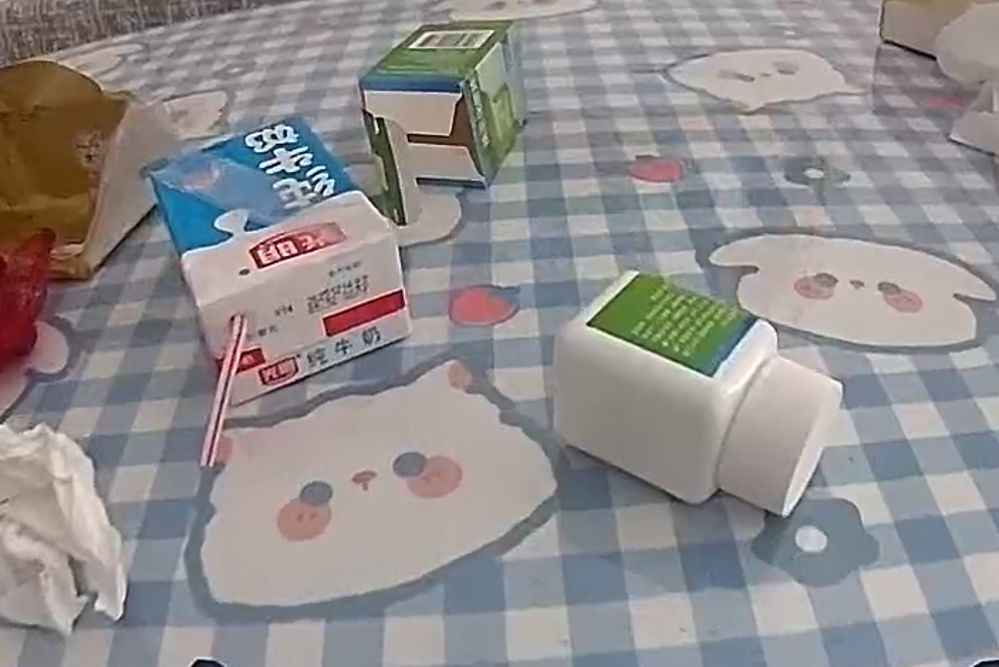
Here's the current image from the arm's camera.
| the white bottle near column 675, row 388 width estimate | 50 millimeters |
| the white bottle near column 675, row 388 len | 71 millimeters |
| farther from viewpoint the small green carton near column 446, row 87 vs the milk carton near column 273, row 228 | The small green carton |
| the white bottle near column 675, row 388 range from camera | 208 millimeters |
